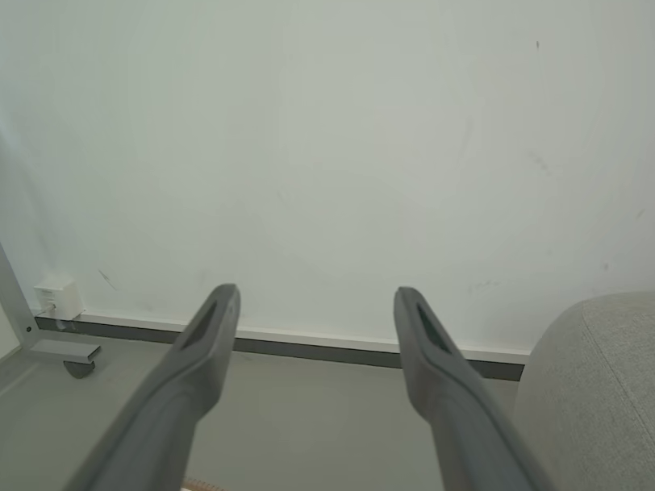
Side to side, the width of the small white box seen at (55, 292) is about 98 mm.
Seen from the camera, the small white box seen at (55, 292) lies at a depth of 936 mm.
